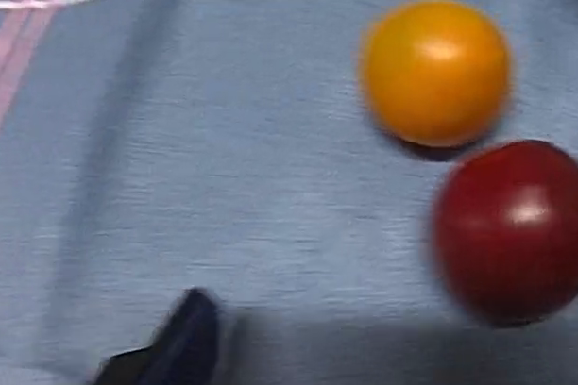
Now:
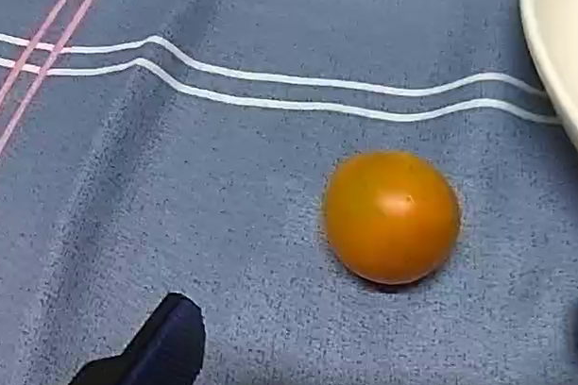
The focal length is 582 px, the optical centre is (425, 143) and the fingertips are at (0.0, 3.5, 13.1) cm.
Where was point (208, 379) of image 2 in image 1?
[250, 281]
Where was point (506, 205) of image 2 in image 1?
[558, 56]
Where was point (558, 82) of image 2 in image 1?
out of view
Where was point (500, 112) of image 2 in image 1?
out of view
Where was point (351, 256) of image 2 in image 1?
[399, 120]
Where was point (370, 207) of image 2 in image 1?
[414, 60]
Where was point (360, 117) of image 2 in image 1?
out of view
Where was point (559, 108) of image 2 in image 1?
out of view
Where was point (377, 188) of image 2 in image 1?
[420, 38]
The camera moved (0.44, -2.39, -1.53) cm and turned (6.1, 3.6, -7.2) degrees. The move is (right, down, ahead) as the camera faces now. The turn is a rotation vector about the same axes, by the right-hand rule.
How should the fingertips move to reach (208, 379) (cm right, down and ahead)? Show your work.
Match in image 1: (250, 281)
Lens distortion: too large to triangulate
Depth by eye ~ 14.0 cm
Right of the camera ~ -5.9 cm
Down from the camera ~ 6.4 cm
From the fingertips = (right, down, depth) - fingertips = (-5.9, 6.4, 14.0) - (0.0, 3.5, 13.1) = (-5.9, 2.9, 0.9) cm
Between the fingers? no
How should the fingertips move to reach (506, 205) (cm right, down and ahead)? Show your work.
Match in image 1: (558, 56)
Lens distortion: small
Corrected for the turn = (558, 56) rotated by (-6.1, -3.6, 7.2) degrees = (525, 134)
Parallax in y = 134 - 205 = -71 px
Pixels from centre = 134 - 143 = -9 px
Depth = (focal length * move down - pixels from centre * move ahead) / parallax = (582 * (-2.39) - (-9) * (-1.53)) / (-71) = (-1390.98 - 13.77) / (-71) = -1404.75 / (-71) = 19.8 cm
Right of the camera = (x - centre x) * depth / focal length = (506 - 425) * 19.8 / 582 = 2.8 cm
Down from the camera = (y - centre y) * depth / focal length = (205 - 143) * 19.8 / 582 = 2.1 cm
From the fingertips = (right, down, depth) - fingertips = (2.8, 2.1, 19.8) - (0.0, 3.5, 13.1) = (2.8, -1.4, 6.7) cm
Between the fingers? no
